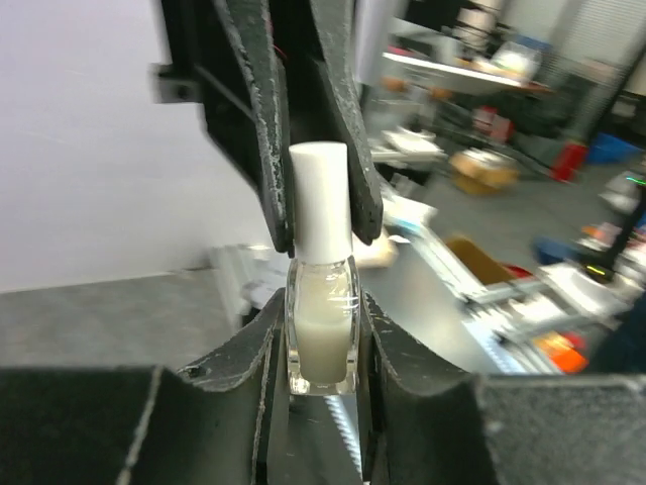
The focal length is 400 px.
What's the straight distance from point <315, 37> over to point <275, 316> in m? Return JSON. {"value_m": 0.079}
Compute the depth of point <307, 271> in camera coordinates. In m, please. Return JSON. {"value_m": 0.110}
I want to know how far point <307, 271> is from point <58, 246>. In m, please. Return JSON. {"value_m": 0.780}
Guess how far point <275, 316> is from the lens. In m, please. Return JSON. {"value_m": 0.111}
Check the photo: how much farther is point <58, 246> than point <353, 464> in m? Return JSON. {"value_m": 0.150}
